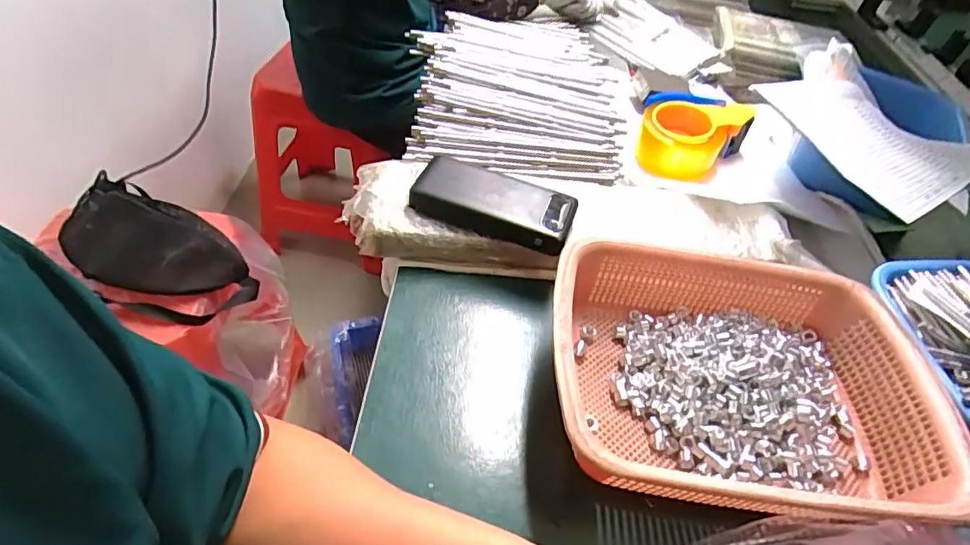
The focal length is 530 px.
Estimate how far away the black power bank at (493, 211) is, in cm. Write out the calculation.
Endpoints: (414, 181), (570, 230)
Real size ≈ 15.9 cm
Size in the image = √((570 - 414)² + (230 - 181)²) = 164 px
Depth = focal length × real size / size in the image = 530 × 15.9 / 164 = 51.4 cm
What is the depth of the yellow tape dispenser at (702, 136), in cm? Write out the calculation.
Endpoints: (642, 115), (755, 115)
Real size ≈ 14.6 cm
Size in the image = 755 - 642 = 113 px
Depth = focal length × real size / size in the image = 530 × 14.6 / 113 = 68.5 cm
